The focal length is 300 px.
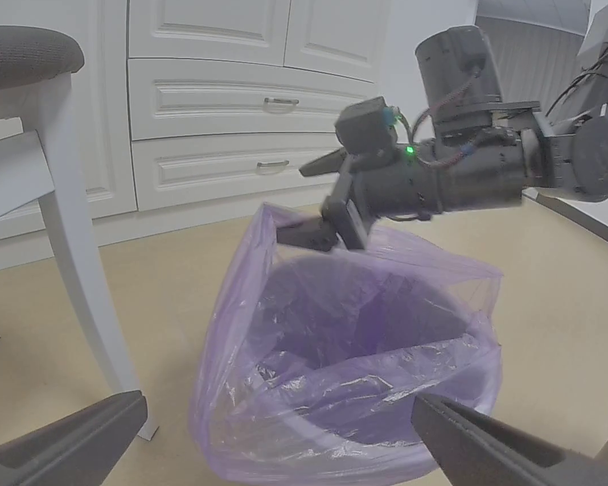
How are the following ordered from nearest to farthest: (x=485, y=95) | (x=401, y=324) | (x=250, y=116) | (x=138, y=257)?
(x=485, y=95) → (x=401, y=324) → (x=138, y=257) → (x=250, y=116)

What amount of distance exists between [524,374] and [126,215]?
0.99 metres

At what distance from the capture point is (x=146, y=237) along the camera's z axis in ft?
2.41

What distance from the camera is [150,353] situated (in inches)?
17.10

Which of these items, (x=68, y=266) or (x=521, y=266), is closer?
(x=68, y=266)

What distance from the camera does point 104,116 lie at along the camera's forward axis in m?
0.52

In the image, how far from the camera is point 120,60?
485 millimetres

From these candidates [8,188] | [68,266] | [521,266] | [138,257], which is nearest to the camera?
[8,188]

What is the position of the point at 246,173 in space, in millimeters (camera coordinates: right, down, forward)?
(-165, -202, 828)

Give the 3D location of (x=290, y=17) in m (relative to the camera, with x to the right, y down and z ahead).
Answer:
(-0.025, -0.594, 0.665)

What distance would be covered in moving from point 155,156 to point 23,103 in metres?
0.57

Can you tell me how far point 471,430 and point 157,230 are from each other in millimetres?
822

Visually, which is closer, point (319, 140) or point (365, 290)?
point (365, 290)

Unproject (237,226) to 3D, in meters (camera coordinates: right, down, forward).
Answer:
(-0.198, -0.049, 0.860)

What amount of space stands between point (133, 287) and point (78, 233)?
0.46m

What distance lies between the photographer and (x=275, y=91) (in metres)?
0.74

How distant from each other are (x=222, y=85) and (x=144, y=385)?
26.07 inches

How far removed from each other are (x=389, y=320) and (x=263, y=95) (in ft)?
2.17

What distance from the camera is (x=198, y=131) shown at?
673 mm

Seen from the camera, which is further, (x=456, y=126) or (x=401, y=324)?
(x=401, y=324)

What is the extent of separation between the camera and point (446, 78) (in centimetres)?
19.8

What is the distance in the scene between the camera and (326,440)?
15.1 centimetres

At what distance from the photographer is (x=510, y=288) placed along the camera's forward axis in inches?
30.94
